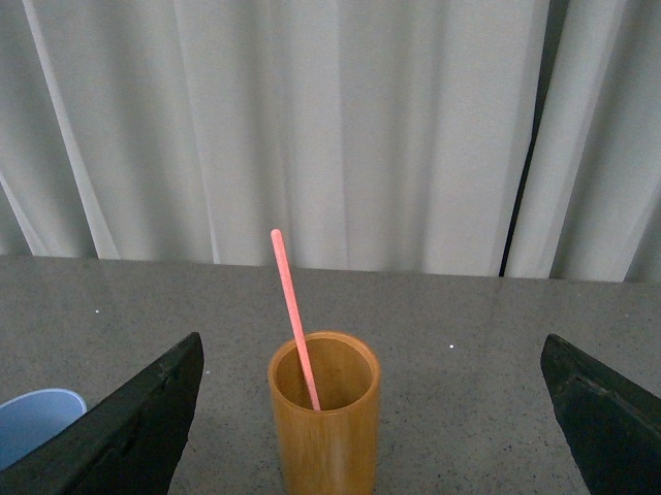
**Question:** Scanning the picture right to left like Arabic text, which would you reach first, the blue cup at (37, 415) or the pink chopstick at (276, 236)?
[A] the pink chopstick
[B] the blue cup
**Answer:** A

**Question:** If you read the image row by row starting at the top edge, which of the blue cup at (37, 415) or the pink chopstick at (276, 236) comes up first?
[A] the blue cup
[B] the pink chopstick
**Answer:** B

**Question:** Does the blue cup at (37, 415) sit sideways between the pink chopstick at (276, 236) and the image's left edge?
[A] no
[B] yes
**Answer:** B

